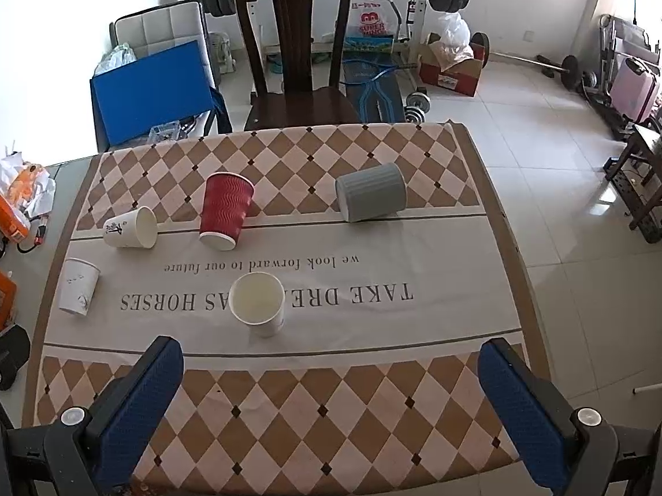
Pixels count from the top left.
Measure the width of the plain white paper cup at [258, 303] from the image. Answer in a sentence.

It measures about 78 mm.

How far is the grey ribbed cup at [371, 191] to the red ribbed paper cup at [225, 209]? Answer in a sentence.

They're about 234 mm apart.

Of the grey ribbed cup at [371, 191] and the dark wooden chair, which is a longer way from the camera? Answer in a sentence.

The farther one is the dark wooden chair.

Estimate the distance from the camera to the thin drawing. Tell me briefly.

Roughly 491 mm from the viewpoint.

Which one is closer up, the plain white paper cup at [258, 303] or the red ribbed paper cup at [225, 209]? Answer in a sentence.

The plain white paper cup is closer.

